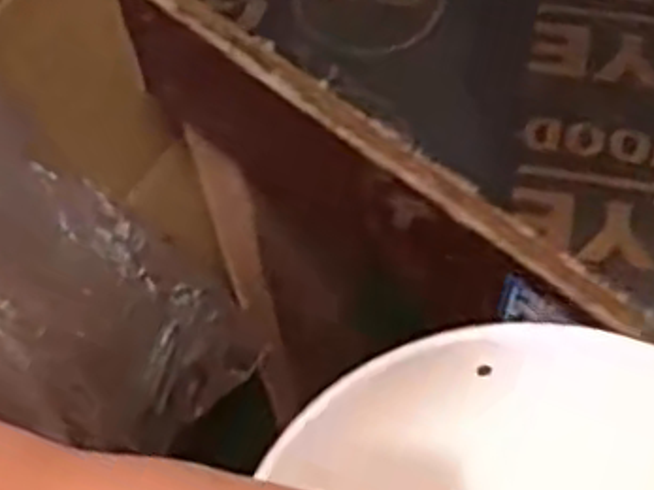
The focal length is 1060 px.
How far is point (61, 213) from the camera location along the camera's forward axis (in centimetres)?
66.5

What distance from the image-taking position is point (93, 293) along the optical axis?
2.213 feet

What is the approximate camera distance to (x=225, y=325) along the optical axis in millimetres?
758

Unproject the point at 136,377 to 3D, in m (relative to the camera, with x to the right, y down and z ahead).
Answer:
(-0.130, 0.091, 0.731)

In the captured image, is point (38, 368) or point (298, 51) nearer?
point (298, 51)

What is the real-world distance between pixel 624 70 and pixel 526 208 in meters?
0.077

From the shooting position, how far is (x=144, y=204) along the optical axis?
0.842 meters

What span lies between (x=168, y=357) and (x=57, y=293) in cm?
11.2

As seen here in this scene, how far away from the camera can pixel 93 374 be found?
70.7 centimetres

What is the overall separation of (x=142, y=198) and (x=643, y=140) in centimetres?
51.3

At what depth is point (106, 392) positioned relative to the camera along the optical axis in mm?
721

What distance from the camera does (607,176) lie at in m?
0.393

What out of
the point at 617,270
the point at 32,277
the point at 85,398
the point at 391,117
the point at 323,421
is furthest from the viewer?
the point at 85,398

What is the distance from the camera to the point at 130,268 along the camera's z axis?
2.341 feet

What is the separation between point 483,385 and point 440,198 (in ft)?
0.311

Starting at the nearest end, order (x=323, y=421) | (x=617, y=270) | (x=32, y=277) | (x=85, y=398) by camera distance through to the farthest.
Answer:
(x=323, y=421), (x=617, y=270), (x=32, y=277), (x=85, y=398)

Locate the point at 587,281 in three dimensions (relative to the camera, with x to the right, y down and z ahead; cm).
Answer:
(9.2, 1.3, 37.5)

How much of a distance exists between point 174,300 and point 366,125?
34.2 centimetres

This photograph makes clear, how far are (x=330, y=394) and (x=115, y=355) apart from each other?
429mm

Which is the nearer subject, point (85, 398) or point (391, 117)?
point (391, 117)

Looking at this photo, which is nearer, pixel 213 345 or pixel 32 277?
pixel 32 277

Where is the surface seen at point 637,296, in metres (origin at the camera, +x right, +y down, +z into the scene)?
(0.108, 0.018, 0.369)

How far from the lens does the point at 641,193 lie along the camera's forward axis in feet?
1.278
